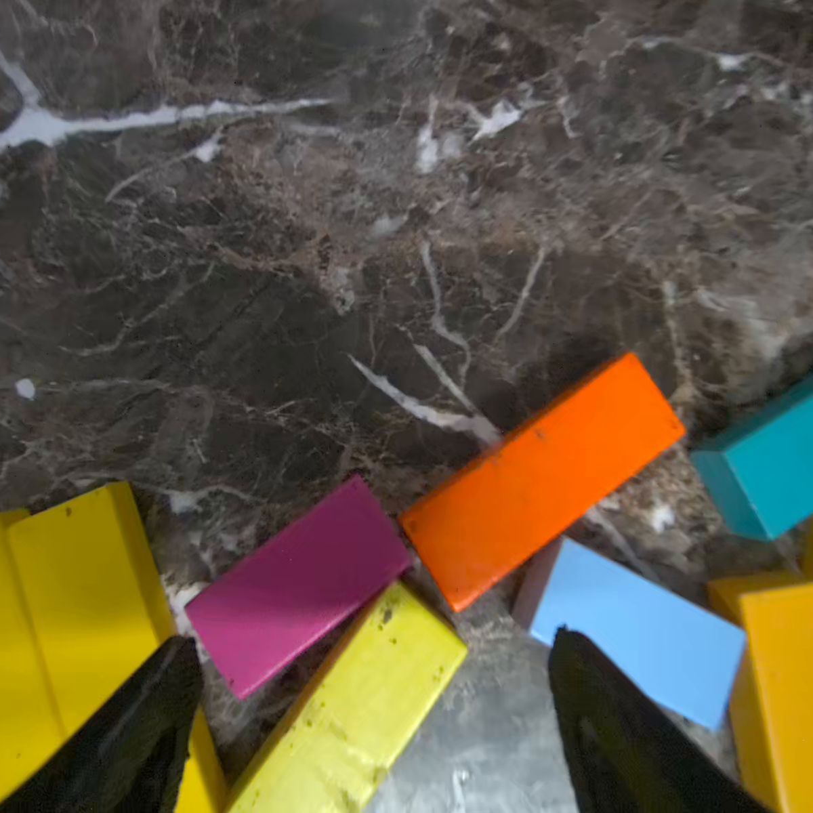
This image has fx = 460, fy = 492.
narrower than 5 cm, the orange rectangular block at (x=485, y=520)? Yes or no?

Yes

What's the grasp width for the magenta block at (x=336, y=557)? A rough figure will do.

3 cm

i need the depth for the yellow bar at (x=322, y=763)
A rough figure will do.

13 cm

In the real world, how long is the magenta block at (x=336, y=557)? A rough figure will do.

6 cm

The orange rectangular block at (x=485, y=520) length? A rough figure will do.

9 cm

